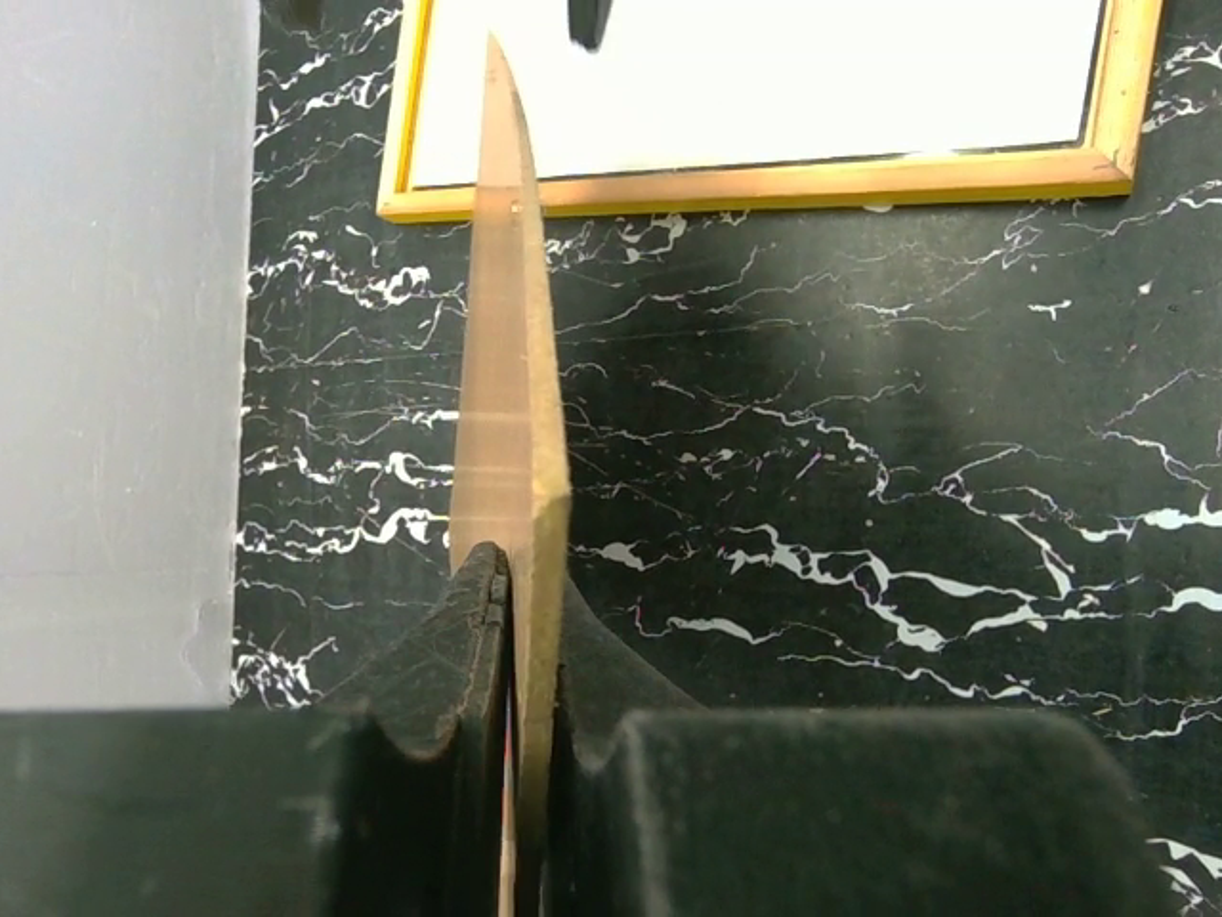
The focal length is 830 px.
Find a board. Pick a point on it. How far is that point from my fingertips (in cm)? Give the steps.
Where the fingertips would meet: pixel (518, 564), depth: about 14.9 cm
Board: pixel (745, 104), depth: about 44.5 cm
Forward = object depth - fingertip depth = 44.5 - 14.9 = 29.6 cm
Right of the fingertips: about 11.9 cm
Down from the fingertips: about -21.4 cm
Straight-line distance = sqrt(forward^2 + right^2 + down^2) = sqrt(29.6^2 + 11.9^2 + (-21.4)^2) = 38.4 cm
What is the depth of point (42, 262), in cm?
56.2
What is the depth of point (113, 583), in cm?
60.3
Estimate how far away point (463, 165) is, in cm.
55.1
